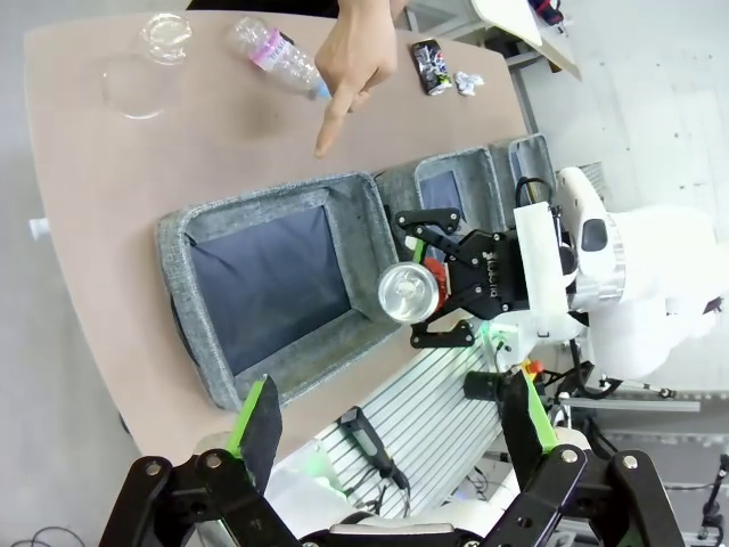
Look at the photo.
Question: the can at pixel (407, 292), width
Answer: Roughly 4.9 centimeters

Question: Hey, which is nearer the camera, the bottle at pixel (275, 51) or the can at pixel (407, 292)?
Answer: The can

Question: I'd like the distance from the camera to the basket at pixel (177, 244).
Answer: Roughly 34.2 centimeters

